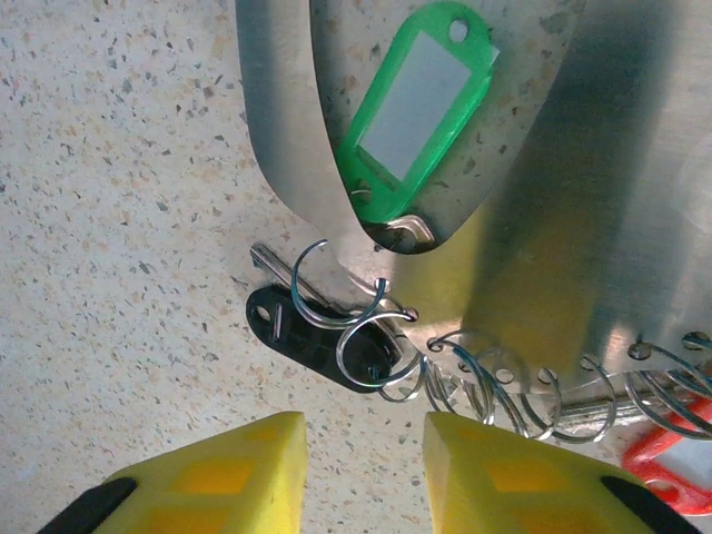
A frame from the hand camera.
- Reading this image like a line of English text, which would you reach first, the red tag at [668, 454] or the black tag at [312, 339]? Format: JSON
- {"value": "the black tag"}
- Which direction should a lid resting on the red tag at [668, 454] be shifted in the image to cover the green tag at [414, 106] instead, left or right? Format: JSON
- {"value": "left"}
